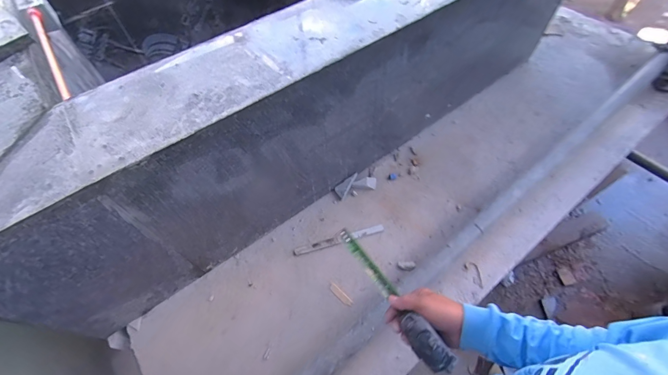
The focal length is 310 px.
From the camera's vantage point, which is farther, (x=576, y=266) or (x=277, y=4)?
(x=277, y=4)

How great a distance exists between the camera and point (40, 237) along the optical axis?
418 mm

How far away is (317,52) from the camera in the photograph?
1.783 feet

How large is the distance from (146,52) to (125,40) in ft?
0.321

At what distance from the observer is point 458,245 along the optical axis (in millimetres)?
705

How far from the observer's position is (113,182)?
43.1cm

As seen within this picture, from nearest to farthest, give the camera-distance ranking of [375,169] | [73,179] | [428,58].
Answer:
[73,179], [428,58], [375,169]

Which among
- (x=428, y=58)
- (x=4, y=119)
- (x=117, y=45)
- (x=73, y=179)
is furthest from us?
(x=117, y=45)

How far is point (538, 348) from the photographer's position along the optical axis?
414 millimetres

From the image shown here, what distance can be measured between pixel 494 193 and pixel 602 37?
0.784m

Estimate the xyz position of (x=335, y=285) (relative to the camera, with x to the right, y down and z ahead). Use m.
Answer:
(0.004, 0.234, 0.733)

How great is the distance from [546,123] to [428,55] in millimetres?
547

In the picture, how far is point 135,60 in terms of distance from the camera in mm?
1496

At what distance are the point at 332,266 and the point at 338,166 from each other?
0.825ft

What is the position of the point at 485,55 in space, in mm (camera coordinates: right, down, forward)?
(521, -453, 1053)

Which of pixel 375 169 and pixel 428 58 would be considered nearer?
pixel 428 58

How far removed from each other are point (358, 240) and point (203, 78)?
499 mm

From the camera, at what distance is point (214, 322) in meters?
0.694

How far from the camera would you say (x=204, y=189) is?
55.4 cm

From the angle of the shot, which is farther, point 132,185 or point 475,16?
point 475,16

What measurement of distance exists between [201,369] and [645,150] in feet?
7.100

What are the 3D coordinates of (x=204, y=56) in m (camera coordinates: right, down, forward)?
(-0.233, -0.235, 0.550)

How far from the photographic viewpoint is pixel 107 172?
422 mm
